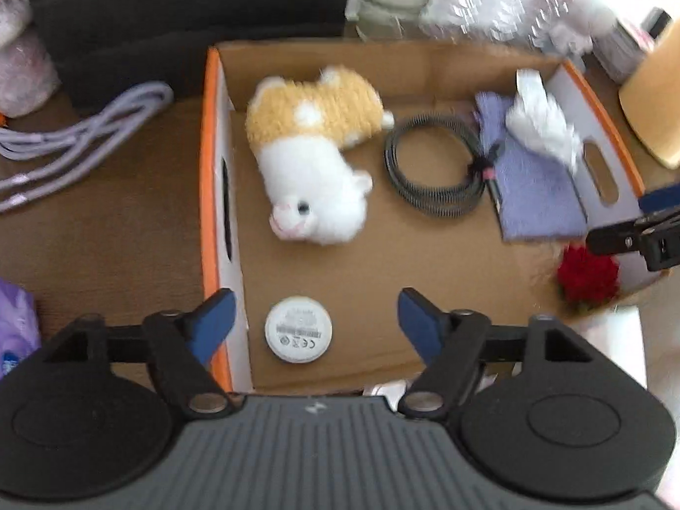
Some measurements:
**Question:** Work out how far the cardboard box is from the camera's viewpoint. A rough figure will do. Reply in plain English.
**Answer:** About 7 inches.

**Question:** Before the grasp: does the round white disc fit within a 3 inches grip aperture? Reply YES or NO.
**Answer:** YES.

